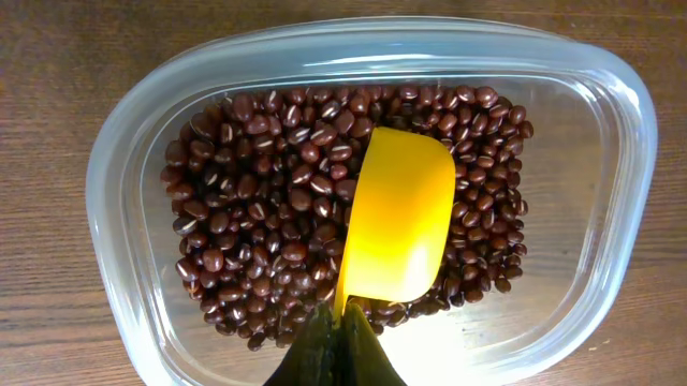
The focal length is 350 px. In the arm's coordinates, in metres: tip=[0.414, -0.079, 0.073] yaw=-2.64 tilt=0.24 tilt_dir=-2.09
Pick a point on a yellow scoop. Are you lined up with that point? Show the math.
Yellow scoop: at (399, 216)
Where the gripper would land: (307, 214)
Gap right in the picture ~ 0.020 m
Gap up in the picture ~ 0.024 m
Picture right, in the arm's axes = (cos(yaw), sin(yaw)) = (cos(-2.64), sin(-2.64)) = (-0.877, -0.481)
Picture up, in the arm's axes = (-sin(yaw), cos(yaw)) = (0.481, -0.877)
Move = gap right * picture right + gap up * picture up = 0.020 * (-0.877, -0.481) + 0.024 * (0.481, -0.877) = (-0.006, -0.031) m
New position = tip + move = (0.414, -0.079) + (-0.006, -0.031) = (0.408, -0.110) m
Distance to move = sqrt((-0.006)**2 + (-0.031)**2) = 0.032 m
Lined up (within 0.02 m)? 0.032 >= 0.02, so no
